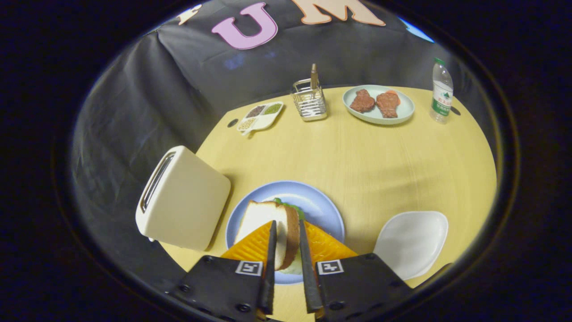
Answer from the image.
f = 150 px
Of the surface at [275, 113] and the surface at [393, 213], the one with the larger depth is the surface at [275, 113].
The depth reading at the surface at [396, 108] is 29 cm.
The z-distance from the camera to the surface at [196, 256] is 25 cm.
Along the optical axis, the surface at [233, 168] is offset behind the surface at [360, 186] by 14 cm.
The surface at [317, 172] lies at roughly 29 cm from the camera.
